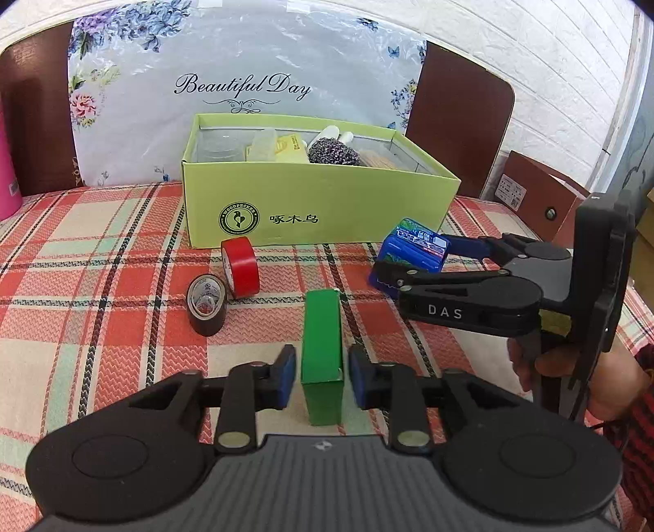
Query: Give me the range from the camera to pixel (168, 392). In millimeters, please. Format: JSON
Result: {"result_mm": 80}
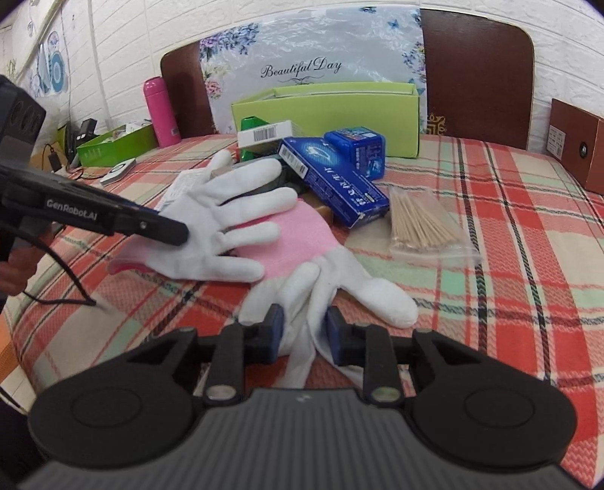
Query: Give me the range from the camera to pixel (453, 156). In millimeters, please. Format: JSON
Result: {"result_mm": 351}
